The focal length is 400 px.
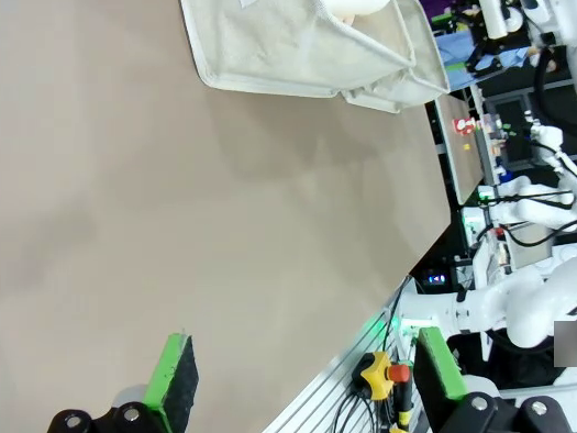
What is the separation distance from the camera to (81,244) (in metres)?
0.23

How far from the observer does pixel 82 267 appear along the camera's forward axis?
0.754 feet

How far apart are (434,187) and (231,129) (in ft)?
2.46

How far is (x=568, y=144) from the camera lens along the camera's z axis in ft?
10.87

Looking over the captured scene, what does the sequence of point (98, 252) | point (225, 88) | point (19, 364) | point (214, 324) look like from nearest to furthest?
1. point (19, 364)
2. point (98, 252)
3. point (214, 324)
4. point (225, 88)

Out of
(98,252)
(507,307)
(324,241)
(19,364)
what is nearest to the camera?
(19,364)

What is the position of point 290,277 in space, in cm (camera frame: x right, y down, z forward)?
(0.2, 6.3, 41.0)

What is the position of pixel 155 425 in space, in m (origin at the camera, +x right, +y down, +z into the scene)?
(-0.034, 0.053, 0.088)

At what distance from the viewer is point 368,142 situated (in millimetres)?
656

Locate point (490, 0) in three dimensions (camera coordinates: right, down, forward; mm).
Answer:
(287, -313, 462)

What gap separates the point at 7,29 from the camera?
0.20 m

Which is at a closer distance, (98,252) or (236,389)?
(98,252)

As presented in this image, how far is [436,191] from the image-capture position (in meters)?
1.01

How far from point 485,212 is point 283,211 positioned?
5.920ft

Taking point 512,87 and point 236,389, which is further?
point 512,87

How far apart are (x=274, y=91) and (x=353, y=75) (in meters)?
0.09

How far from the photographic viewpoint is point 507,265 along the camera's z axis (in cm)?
258.4

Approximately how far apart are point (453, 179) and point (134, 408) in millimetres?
1910

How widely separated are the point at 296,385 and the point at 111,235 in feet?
0.80

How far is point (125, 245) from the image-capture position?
0.854 ft

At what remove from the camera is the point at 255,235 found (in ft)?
1.23

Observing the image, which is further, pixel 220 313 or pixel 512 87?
pixel 512 87

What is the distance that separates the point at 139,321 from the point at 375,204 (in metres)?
0.46
